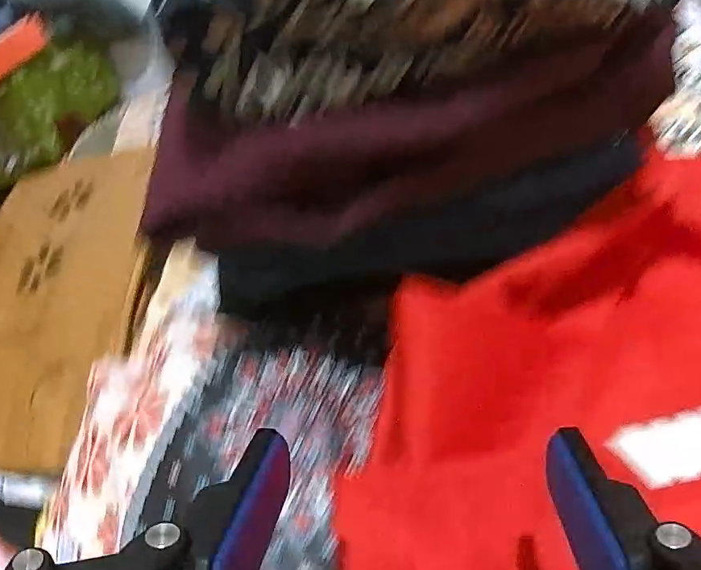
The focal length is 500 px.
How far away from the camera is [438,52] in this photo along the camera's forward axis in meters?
0.166

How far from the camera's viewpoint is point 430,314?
22.5cm

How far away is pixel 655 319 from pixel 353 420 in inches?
6.97

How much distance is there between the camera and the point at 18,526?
1.138 feet

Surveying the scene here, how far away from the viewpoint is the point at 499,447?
0.672 ft

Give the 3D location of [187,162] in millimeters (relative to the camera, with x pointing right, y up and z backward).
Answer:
(-69, 51, -195)

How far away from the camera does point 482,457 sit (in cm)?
19.8

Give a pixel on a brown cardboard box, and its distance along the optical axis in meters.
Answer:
(31, 309), 0.493 meters

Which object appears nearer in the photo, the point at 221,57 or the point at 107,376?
the point at 221,57

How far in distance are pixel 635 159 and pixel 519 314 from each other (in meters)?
0.106

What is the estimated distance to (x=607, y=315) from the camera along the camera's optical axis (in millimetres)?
243

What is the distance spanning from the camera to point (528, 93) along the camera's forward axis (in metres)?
0.178

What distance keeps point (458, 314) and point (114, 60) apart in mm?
1608

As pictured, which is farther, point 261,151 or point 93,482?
point 93,482

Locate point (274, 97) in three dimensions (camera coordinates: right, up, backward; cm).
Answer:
(-3.0, 7.1, -17.7)

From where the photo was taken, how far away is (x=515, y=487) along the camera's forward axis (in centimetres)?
18.3

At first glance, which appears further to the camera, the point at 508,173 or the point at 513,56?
the point at 508,173

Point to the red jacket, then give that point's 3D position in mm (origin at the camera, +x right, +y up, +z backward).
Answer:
(700,438), at (162, -71, -181)

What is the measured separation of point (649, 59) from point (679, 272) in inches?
5.21
